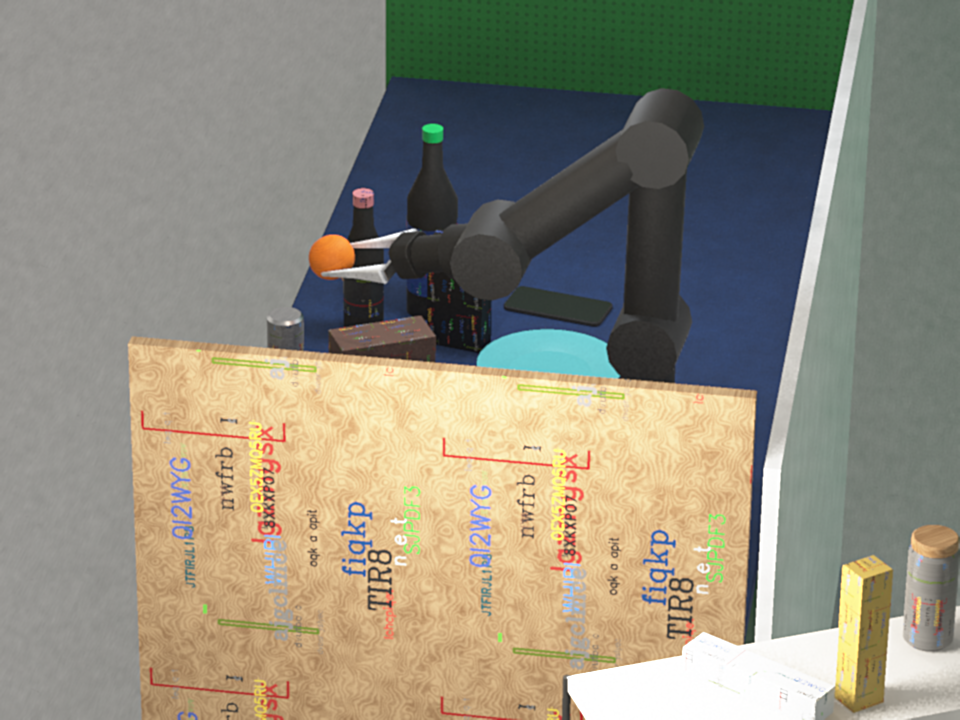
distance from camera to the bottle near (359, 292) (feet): 19
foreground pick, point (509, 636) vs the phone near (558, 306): point (509, 636)
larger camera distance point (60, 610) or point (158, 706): point (60, 610)
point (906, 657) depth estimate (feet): 15
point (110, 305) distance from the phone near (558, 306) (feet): 7
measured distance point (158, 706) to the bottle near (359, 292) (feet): 3
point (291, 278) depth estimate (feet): 26
